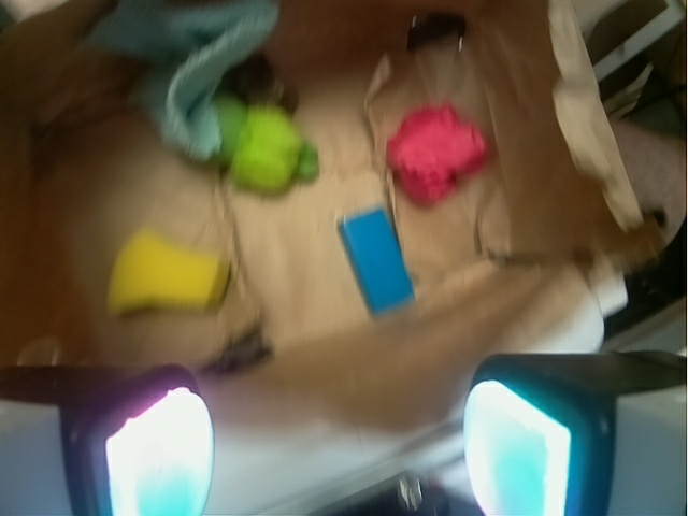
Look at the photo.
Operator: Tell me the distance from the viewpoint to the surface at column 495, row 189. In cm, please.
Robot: It's 23.2 cm away.
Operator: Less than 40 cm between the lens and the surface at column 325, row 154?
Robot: Yes
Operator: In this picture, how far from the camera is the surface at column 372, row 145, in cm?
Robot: 24.6 cm, roughly.
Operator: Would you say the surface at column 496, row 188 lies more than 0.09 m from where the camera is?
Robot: Yes
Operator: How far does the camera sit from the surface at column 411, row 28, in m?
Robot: Roughly 0.234 m from the viewpoint.
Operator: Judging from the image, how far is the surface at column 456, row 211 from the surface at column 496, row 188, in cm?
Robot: My estimate is 2.9 cm.
